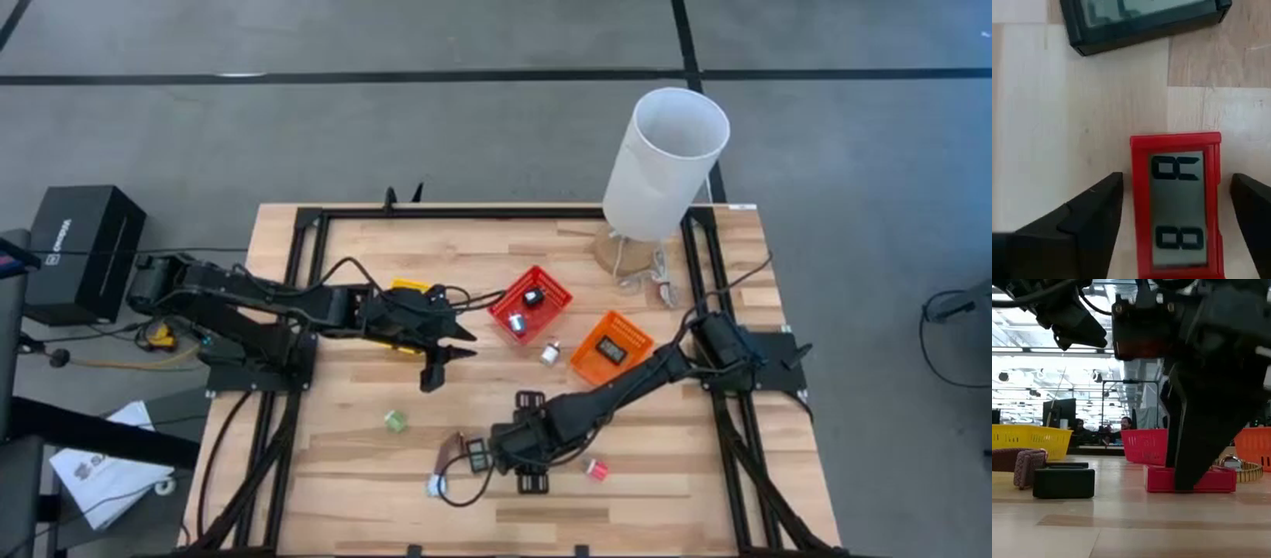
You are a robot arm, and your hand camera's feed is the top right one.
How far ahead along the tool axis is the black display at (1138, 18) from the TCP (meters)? 0.010m
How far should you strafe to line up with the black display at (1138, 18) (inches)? left 0.6in
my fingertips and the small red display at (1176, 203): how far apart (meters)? 0.015m
